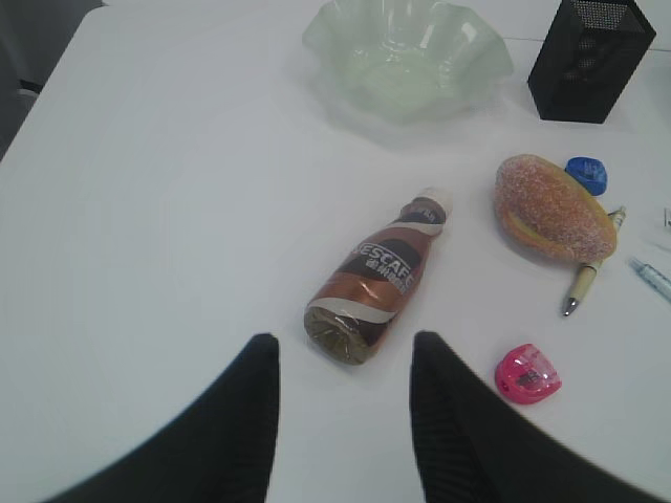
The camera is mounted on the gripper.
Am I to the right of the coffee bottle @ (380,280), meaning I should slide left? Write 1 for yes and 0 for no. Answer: 0
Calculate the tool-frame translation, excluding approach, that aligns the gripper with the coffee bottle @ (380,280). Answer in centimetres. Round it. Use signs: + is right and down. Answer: 3, 8
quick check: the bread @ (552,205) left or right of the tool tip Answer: right
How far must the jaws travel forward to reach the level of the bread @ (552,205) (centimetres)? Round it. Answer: 29
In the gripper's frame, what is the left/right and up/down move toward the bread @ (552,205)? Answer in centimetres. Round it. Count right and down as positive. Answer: 17, 5
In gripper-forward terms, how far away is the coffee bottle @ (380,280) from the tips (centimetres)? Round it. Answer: 22
